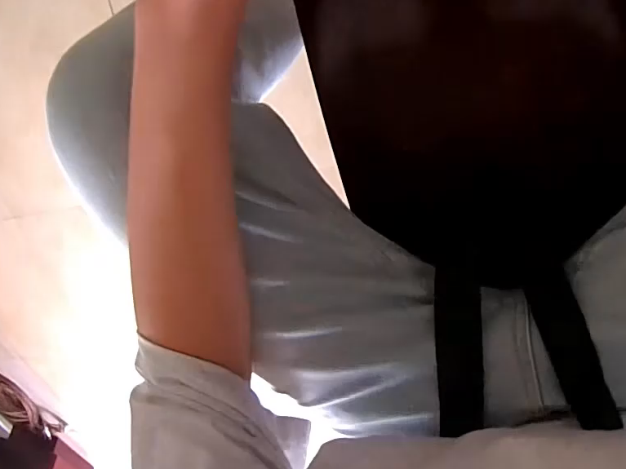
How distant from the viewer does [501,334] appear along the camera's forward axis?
1.054 ft

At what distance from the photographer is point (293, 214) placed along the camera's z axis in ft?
1.034

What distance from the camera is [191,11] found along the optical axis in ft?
0.610

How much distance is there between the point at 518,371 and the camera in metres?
0.317

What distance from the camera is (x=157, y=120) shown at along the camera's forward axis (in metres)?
0.218

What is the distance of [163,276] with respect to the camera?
270 mm

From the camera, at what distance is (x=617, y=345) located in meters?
0.285

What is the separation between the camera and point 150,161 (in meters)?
0.235
